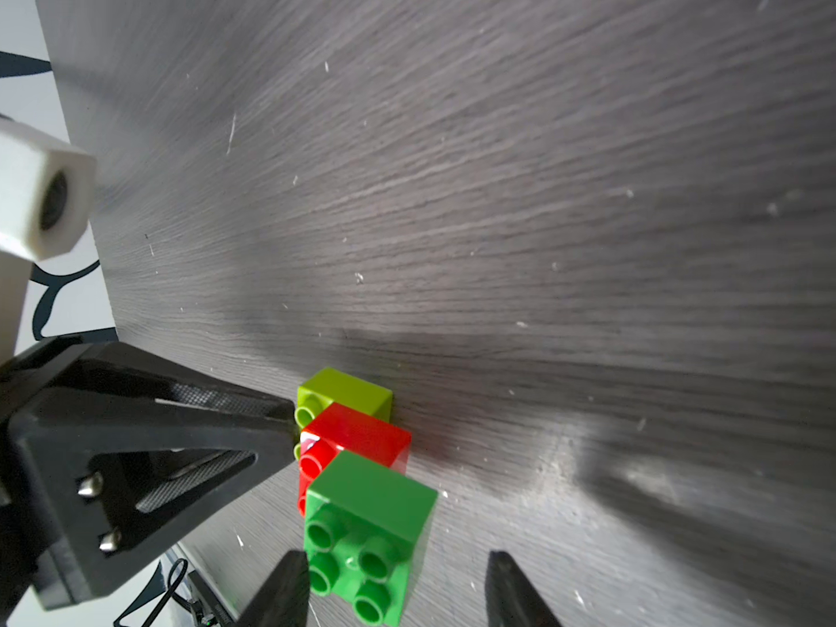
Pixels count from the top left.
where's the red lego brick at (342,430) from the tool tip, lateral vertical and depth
22 millimetres left / 8 millimetres up / 41 millimetres forward.

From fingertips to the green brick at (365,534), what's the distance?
13 millimetres.

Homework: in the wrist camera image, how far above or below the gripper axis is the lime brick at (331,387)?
10 millimetres up.

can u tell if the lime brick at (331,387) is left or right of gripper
Left.

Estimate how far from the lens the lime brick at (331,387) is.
147 millimetres.

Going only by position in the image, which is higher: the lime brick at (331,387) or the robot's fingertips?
The lime brick at (331,387).

